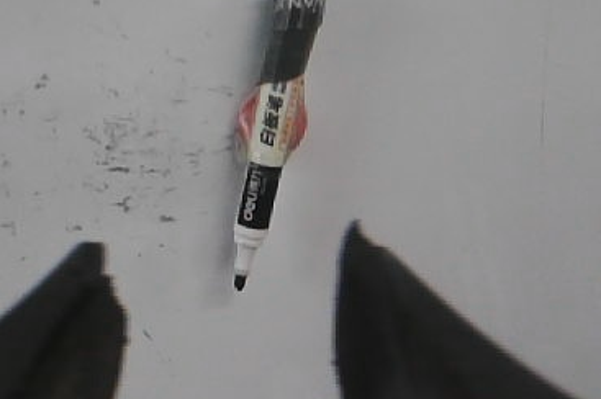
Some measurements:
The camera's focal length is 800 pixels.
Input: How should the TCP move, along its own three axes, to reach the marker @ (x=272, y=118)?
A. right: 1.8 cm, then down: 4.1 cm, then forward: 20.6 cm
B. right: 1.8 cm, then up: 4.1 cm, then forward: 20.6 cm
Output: A
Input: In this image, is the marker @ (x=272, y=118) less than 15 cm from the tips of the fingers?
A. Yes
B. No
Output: B
